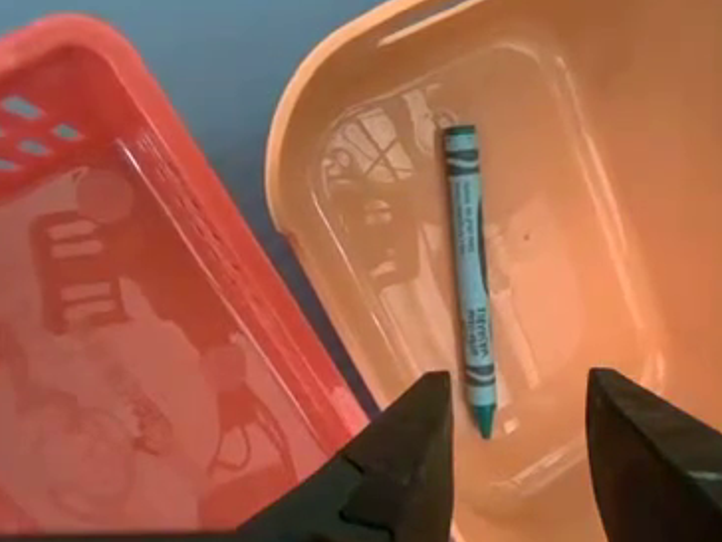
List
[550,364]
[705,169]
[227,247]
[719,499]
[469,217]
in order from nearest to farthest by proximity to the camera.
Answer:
[719,499] → [227,247] → [705,169] → [469,217] → [550,364]

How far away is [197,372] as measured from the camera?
6.81 inches

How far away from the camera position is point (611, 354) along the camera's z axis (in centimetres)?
19.9

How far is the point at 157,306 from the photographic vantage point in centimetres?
16.8

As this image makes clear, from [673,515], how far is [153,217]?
5.28 inches

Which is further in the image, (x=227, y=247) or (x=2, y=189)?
(x=2, y=189)

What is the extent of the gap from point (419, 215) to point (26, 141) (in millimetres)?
90

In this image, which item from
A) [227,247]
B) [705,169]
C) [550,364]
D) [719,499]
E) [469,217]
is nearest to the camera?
[719,499]

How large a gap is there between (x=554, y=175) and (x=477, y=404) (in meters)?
0.070

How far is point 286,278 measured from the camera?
177 mm

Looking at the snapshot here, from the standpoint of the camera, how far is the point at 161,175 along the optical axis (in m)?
0.161

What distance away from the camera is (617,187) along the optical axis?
0.604ft

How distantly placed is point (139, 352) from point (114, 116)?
0.061 m

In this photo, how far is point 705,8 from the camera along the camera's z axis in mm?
128

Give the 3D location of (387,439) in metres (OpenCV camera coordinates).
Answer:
(0.003, 0.021, 0.079)

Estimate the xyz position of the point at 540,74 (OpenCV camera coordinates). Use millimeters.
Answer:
(50, -54, 176)

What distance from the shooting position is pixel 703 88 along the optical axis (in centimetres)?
14.0

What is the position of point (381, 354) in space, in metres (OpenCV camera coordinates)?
(0.006, 0.023, 0.178)

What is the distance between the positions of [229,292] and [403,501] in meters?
0.114

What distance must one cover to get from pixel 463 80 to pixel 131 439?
0.415 ft

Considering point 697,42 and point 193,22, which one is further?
point 193,22

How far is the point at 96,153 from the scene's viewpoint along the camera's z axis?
159mm

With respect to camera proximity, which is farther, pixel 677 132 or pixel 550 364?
pixel 550 364
